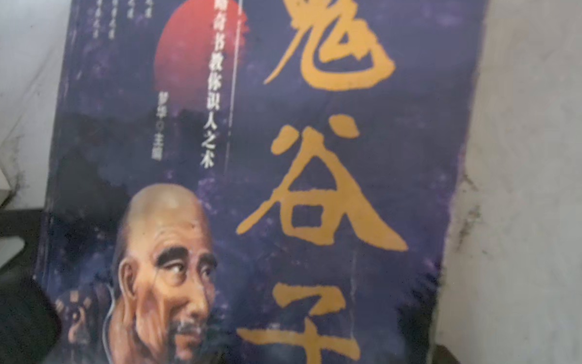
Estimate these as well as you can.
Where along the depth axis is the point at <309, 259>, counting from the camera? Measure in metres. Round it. 0.09 m
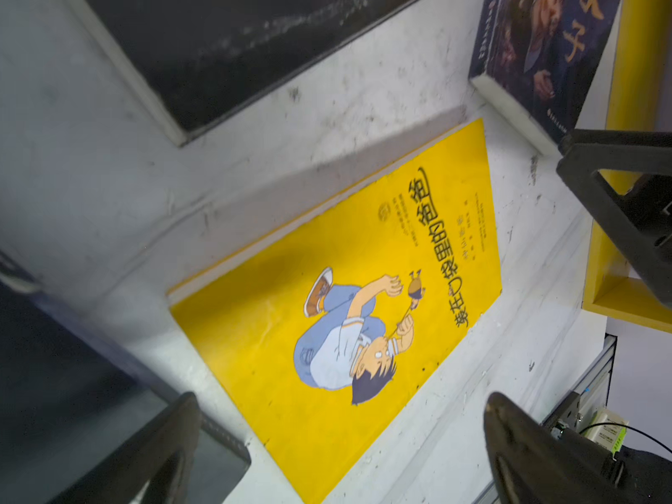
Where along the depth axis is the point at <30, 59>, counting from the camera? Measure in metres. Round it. 0.09 m
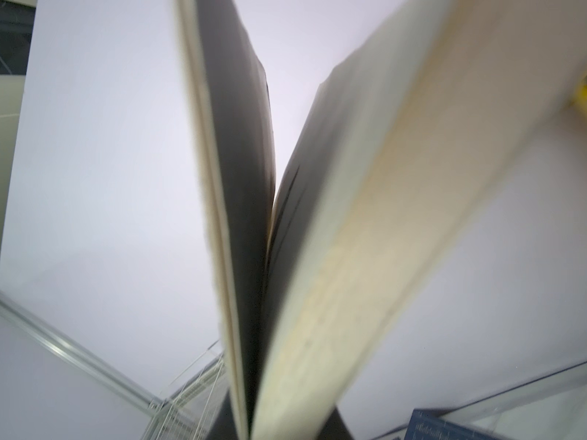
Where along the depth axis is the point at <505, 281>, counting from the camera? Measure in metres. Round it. 0.40 m
